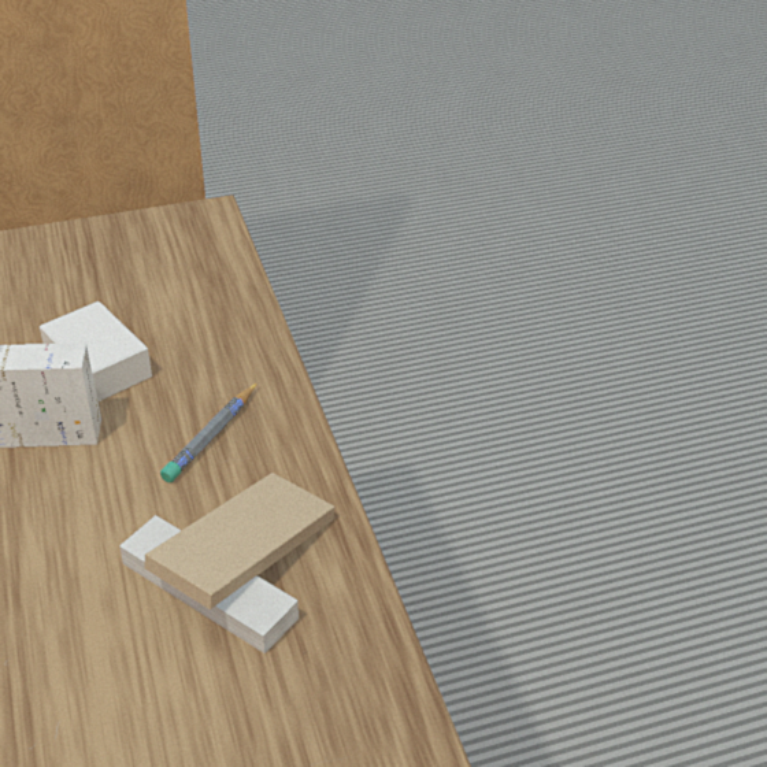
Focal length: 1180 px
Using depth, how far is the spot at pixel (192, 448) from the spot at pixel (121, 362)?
about 92 mm

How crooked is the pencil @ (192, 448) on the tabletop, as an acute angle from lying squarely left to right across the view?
about 61°

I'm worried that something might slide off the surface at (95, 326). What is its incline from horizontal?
about 0°

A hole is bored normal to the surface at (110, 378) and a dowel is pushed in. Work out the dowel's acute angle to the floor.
about 0°

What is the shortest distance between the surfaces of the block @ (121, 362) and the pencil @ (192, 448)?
about 68 mm

